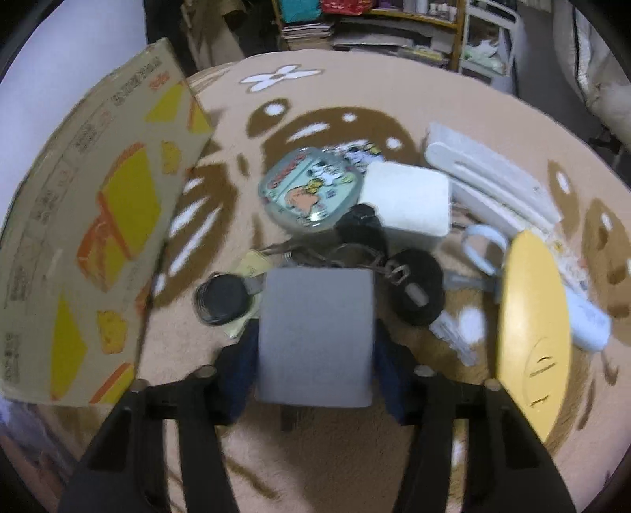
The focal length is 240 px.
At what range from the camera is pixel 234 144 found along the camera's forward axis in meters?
0.183

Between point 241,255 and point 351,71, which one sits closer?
point 241,255

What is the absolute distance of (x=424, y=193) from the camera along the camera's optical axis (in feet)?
0.388

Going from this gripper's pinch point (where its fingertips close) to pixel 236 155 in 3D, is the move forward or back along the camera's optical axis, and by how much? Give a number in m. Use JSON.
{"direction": "forward", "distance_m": 0.048}

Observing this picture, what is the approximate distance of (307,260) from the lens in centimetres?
13.6

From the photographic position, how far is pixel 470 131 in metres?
0.163

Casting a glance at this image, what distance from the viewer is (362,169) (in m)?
0.154

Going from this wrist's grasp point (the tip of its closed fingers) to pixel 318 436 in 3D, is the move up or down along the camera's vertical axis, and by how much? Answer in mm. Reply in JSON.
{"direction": "down", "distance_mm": 51}

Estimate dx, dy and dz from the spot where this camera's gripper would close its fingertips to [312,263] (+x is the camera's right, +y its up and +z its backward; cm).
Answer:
(-0.3, 3.5, -0.6)

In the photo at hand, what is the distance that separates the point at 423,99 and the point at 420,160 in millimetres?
103

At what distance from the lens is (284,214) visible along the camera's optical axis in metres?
0.129

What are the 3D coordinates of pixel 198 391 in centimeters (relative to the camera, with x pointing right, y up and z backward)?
(-3.6, -4.0, -6.1)

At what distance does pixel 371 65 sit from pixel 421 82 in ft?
0.242

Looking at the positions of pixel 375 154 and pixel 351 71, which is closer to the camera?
pixel 375 154

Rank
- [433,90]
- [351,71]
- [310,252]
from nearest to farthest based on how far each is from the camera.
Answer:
[310,252], [433,90], [351,71]

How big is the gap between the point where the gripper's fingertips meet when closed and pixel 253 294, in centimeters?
3.9

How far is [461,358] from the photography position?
10.3 cm

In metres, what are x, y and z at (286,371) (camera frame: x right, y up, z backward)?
(-0.012, -0.045, -0.092)

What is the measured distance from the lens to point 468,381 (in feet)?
0.321

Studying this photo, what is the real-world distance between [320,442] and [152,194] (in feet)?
0.612

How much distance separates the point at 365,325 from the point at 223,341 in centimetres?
8.0

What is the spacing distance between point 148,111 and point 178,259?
110mm

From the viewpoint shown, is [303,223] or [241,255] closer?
[303,223]

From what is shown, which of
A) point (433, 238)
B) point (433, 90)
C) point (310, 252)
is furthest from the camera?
point (433, 90)

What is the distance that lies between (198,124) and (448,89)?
272 millimetres

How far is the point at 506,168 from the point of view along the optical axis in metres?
0.113

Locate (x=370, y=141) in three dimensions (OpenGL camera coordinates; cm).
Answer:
(4.1, 9.1, -16.5)
